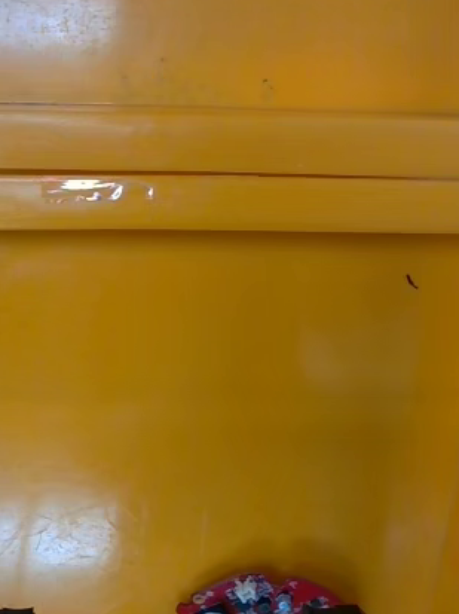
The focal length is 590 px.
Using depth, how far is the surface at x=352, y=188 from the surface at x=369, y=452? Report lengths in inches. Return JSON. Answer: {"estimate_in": 5.7}
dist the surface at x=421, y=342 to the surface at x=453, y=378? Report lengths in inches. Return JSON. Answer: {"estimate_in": 0.9}
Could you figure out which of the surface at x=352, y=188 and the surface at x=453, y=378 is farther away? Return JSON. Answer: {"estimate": "surface at x=453, y=378"}
